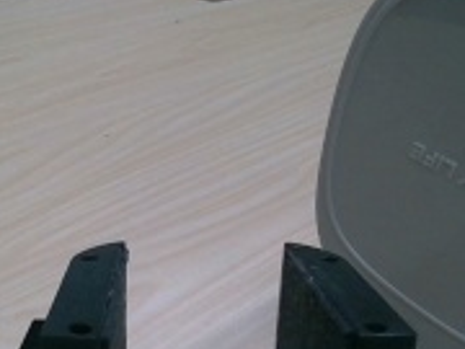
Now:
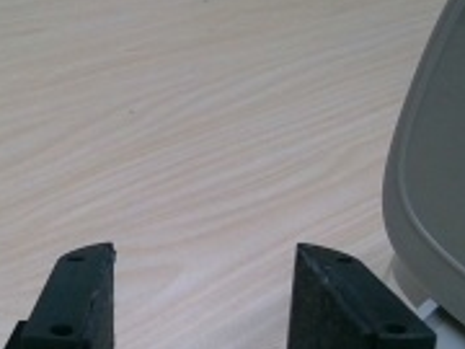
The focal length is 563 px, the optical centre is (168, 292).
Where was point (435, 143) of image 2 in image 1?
[353, 174]
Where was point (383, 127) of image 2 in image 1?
hidden
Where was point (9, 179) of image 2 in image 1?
out of view
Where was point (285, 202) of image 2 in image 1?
[256, 217]
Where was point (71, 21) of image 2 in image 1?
[47, 49]
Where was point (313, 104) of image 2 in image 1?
[283, 119]
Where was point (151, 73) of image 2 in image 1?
[125, 96]
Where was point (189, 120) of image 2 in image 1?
[163, 140]
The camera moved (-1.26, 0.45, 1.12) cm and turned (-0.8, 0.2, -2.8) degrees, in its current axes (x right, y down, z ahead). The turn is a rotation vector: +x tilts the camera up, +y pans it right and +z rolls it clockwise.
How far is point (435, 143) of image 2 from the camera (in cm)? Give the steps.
Match in image 1: (353, 174)
Lens distortion: small
With the camera's turn undone = (353, 174) rotated by (0.8, -0.2, 2.8) degrees = (357, 175)
Parallax in x = 357 - 435 = -78 px
Pixels from centre = 357 - 168 = 189 px
Depth = (focal length * move right - pixels from centre * move ahead) / parallax = (563 * (-1.26) - 189 * 1.12) / (-78) = (-709.38 - 211.68) / (-78) = -921.06 / (-78) = 11.8 cm
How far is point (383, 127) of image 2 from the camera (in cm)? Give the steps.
Match in image 1: hidden, so can't triangulate
Depth by eye ≈ 35.5 cm
